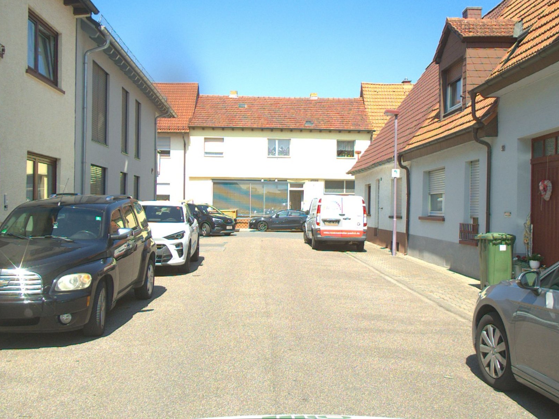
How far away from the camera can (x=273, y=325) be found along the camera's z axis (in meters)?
7.23

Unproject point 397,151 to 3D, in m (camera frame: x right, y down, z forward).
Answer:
(3.91, -1.82, 18.65)

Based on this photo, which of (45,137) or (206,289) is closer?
(206,289)

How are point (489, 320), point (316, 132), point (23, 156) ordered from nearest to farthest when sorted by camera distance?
point (489, 320), point (23, 156), point (316, 132)

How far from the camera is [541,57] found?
8.84 metres

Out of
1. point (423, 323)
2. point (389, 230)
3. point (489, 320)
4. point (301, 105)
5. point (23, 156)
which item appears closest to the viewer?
point (489, 320)

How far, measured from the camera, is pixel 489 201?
12.1 m

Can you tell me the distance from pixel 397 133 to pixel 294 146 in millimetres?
16519

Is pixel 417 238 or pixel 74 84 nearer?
pixel 74 84

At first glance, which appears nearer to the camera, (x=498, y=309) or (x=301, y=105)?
(x=498, y=309)

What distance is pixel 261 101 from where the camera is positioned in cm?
4189

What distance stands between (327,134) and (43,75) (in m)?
26.5

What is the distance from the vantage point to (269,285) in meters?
10.8

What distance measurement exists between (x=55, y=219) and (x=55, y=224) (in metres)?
0.07

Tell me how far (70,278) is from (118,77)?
14.1 metres

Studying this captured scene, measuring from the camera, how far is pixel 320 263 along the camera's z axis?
15224 millimetres

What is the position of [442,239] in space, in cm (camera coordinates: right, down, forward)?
(439, 78, 1524)

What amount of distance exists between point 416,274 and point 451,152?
11.3ft

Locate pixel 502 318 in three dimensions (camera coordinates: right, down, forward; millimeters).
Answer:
(1951, 914, 4953)

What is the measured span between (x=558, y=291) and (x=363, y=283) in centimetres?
746

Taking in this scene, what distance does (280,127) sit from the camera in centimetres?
3816

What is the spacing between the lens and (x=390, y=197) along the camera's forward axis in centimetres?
2127

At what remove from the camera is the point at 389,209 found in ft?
70.0
